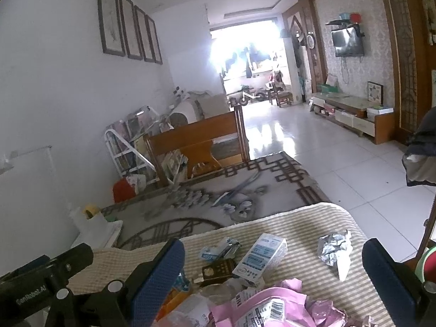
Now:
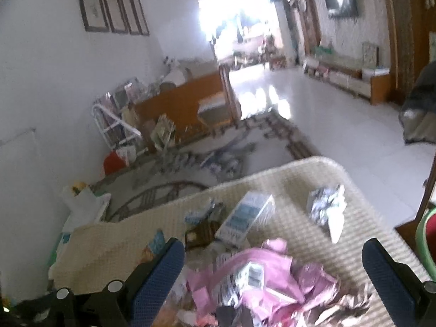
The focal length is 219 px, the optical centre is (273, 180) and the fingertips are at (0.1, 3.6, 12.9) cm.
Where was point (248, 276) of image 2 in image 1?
[271, 309]
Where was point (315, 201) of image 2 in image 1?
[325, 245]
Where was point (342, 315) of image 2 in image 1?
out of view
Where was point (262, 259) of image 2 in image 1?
[283, 296]
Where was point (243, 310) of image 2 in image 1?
out of view
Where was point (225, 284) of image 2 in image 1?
[250, 316]
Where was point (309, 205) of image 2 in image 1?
[319, 248]
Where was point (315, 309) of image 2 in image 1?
out of view
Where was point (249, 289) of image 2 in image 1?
[270, 321]
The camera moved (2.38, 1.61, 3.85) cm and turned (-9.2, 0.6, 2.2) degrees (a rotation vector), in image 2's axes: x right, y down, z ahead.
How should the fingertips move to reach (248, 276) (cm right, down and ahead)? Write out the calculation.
Match in image 1: (271, 309)
Lens distortion: too large to triangulate
Estimated depth ≈ 19.0 cm
Right of the camera ≈ -2.4 cm
Down from the camera ≈ 9.0 cm
From the fingertips = (right, down, depth) − fingertips = (-2.4, 9.0, 19.0) − (0.1, 3.6, 12.9) = (-2.5, 5.4, 6.1) cm
Between the fingers? no
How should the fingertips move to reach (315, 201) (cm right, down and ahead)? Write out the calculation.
Match in image 1: (325, 245)
Lens distortion: small
Corrected for the turn = (325, 245) rotated by (9.2, -0.6, -2.2) degrees = (323, 206)
Disparity in x = 323 − 315 = 8 px, too small to triangulate
Estimated depth ≈ 33.0 cm
Right of the camera ≈ 6.5 cm
Down from the camera ≈ 3.3 cm
From the fingertips = (right, down, depth) − fingertips = (6.5, 3.3, 33.0) − (0.1, 3.6, 12.9) = (6.4, -0.3, 20.1) cm
Between the fingers? no
